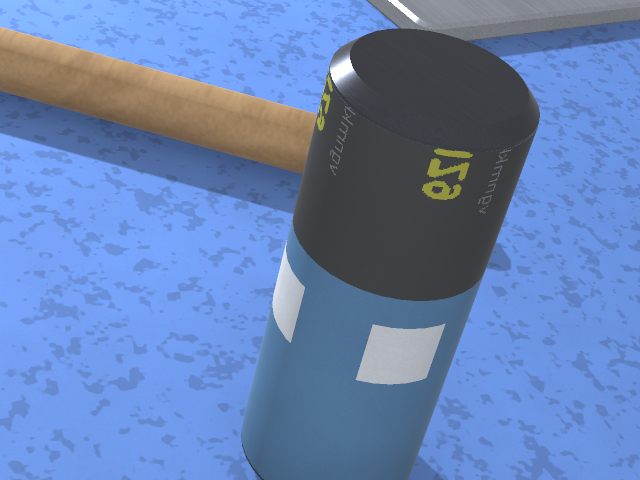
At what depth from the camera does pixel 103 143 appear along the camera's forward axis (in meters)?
0.490

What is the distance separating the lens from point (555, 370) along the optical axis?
1.430 feet

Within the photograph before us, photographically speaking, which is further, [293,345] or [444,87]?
[293,345]

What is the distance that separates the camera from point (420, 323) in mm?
316

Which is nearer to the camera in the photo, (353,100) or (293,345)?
(353,100)

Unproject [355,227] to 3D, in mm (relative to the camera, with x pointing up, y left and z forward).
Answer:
(3, -9, 302)

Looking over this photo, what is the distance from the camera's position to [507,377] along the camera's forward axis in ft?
1.402

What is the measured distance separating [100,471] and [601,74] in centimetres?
37.9

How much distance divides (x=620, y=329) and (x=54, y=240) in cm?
20.9

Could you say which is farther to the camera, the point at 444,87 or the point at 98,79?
the point at 98,79

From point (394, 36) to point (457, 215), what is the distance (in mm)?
50

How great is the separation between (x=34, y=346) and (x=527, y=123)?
179 mm

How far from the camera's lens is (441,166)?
0.287 meters

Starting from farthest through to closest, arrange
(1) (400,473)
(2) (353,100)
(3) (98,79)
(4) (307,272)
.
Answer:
1. (3) (98,79)
2. (1) (400,473)
3. (4) (307,272)
4. (2) (353,100)

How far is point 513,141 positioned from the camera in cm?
29.1

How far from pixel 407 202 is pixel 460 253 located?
22mm

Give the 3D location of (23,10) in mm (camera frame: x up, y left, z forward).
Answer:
(104, 134, 562)

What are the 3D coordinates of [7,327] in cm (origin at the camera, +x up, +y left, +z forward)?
(-2.8, 9.9, 39.5)

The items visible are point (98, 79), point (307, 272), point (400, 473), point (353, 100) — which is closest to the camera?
point (353, 100)

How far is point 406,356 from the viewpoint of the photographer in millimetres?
323

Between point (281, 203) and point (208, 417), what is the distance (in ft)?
0.405

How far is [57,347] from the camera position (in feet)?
1.288

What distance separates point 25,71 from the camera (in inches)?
19.17
